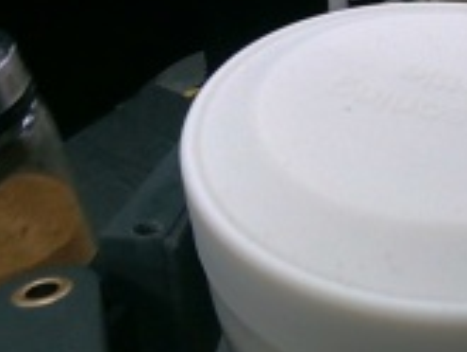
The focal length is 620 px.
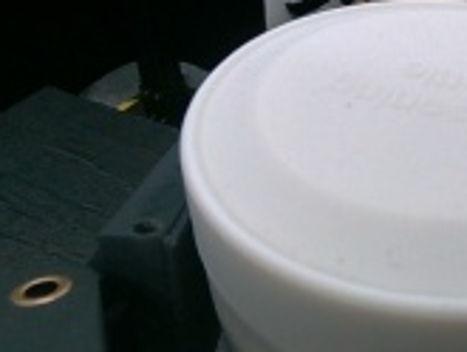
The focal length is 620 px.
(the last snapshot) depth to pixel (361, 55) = 8.3 centimetres
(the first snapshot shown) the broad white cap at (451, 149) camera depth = 6.5 centimetres
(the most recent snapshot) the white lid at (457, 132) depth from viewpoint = 6.8 centimetres
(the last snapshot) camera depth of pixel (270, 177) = 6.7 centimetres
